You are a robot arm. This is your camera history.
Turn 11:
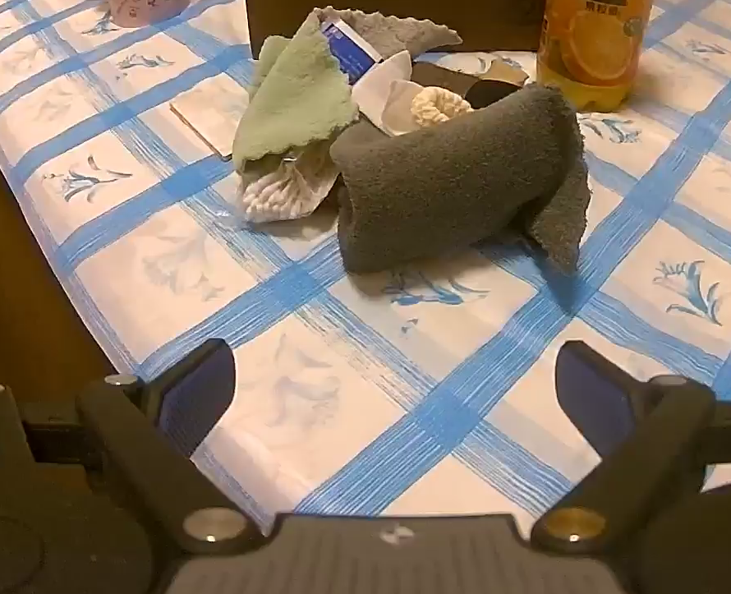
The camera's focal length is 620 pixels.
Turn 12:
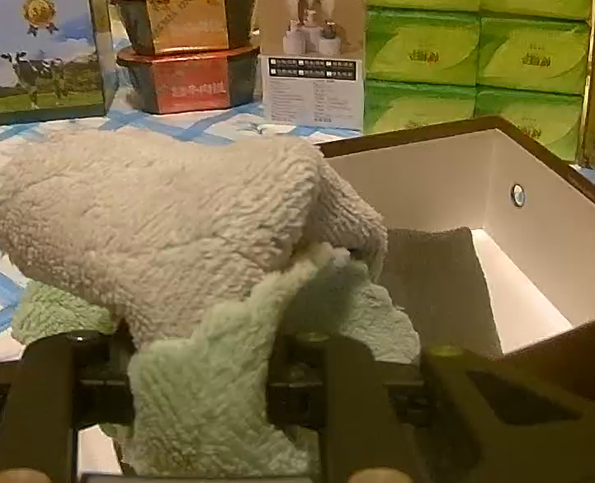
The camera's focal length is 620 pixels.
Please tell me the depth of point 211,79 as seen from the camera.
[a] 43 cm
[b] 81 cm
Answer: b
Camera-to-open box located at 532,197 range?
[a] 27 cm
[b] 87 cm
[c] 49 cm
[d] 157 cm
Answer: c
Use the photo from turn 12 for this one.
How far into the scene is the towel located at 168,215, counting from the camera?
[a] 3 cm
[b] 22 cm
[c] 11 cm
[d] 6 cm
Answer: c
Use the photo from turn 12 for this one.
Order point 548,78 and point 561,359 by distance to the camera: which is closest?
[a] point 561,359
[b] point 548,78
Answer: a
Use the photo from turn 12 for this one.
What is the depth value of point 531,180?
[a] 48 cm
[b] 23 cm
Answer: a
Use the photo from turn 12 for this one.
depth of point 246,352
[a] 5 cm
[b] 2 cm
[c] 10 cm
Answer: c
